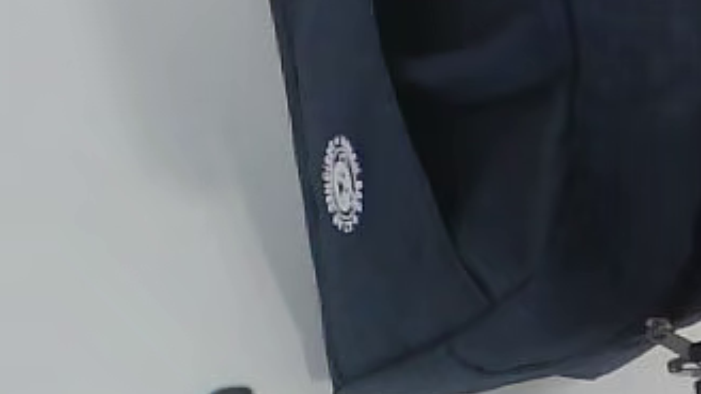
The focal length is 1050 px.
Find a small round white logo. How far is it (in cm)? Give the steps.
Position in the image: (341, 171)
Endpoints: (341, 137), (341, 231)
Size in pixels = 231 − 137 = 94 px
Physical size ≈ 3.2 cm
Distance from the camera = focal length × physical size / size in pixels = 1050 × 3.2 / 94 = 35.7 cm
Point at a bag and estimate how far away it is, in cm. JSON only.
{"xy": [621, 101], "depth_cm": 25.5}
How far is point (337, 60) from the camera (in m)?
0.351
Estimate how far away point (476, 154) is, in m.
0.295
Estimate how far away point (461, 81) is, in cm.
30.1
